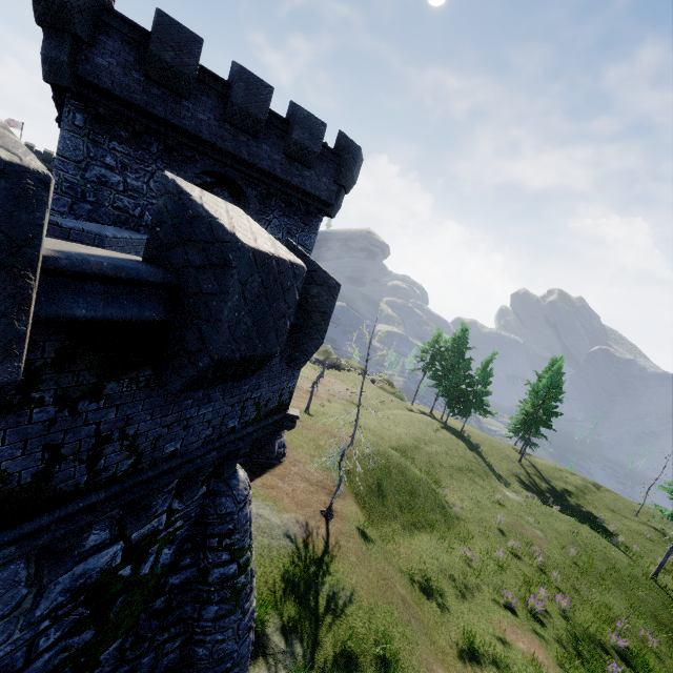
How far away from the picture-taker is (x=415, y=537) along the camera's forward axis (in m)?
17.4

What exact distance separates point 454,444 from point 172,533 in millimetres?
30517

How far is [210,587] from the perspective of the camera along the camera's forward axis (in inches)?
269

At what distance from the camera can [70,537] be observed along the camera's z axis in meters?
3.79

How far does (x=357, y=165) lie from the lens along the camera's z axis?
15.4 m

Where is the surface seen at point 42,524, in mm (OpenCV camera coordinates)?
(-2806, 1792, 3213)

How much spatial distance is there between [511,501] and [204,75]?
32201 mm

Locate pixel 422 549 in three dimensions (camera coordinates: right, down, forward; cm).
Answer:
(423, 1051, 1661)

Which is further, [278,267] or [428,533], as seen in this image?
[428,533]

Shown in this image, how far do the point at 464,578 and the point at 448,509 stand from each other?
5820 millimetres

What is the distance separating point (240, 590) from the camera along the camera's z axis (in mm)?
7312

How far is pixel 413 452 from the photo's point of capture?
1116 inches

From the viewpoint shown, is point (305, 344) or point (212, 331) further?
point (305, 344)

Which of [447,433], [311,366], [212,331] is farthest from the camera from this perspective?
[311,366]

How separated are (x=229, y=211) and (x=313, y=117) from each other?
11.8 meters

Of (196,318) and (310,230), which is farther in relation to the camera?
(310,230)

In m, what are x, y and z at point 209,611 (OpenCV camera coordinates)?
(-2.58, 5.60, 6.85)

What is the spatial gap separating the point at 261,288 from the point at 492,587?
61.9 feet

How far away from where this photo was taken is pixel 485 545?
63.5ft

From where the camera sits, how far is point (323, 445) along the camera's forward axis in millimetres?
19828

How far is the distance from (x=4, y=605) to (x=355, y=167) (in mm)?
16440

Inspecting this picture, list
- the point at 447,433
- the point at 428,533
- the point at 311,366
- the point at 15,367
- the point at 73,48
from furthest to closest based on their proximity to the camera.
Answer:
the point at 311,366 > the point at 447,433 > the point at 428,533 > the point at 73,48 > the point at 15,367

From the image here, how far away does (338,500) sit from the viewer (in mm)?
15922
